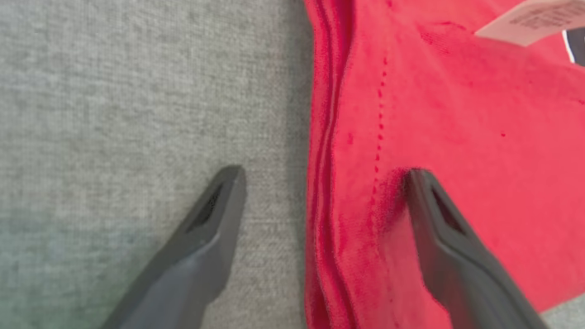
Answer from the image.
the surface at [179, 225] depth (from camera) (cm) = 8.4
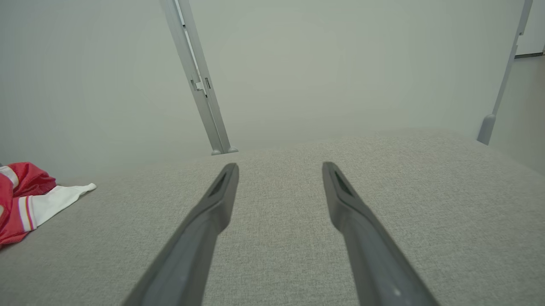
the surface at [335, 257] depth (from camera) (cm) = 21.8
